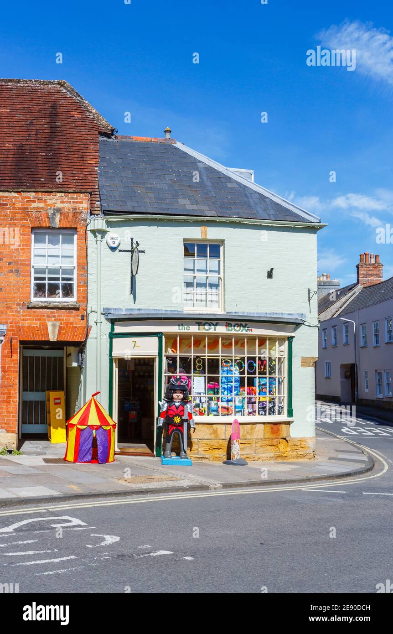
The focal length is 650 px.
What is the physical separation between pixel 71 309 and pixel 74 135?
5.11m

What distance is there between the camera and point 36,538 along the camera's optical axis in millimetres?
7711

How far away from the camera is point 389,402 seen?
1585 inches

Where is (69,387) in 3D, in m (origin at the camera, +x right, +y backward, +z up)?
(-3.76, -19.25, -2.09)

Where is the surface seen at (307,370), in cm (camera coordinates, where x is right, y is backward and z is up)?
(299, -1755, -143)

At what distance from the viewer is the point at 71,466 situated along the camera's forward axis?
46.0 feet

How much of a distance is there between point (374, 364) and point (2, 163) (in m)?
31.7

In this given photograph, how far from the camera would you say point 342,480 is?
45.9ft

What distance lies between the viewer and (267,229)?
1742 cm

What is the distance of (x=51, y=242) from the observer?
1644 cm

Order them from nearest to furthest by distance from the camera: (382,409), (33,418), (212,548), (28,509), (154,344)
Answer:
(212,548), (28,509), (154,344), (33,418), (382,409)

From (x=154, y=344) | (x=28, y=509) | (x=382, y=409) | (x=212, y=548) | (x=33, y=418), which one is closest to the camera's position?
(x=212, y=548)

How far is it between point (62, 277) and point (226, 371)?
4785 millimetres

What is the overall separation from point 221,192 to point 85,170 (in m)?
3.79

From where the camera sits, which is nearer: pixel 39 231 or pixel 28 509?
pixel 28 509

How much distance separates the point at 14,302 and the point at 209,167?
6.96 meters

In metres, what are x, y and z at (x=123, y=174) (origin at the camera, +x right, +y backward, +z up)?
(-2.00, -17.72, 3.90)

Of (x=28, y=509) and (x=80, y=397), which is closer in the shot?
(x=28, y=509)

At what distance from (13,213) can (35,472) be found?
6.61 m

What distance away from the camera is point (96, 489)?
11.3m

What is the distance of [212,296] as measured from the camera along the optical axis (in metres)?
17.1

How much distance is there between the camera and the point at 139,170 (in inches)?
712
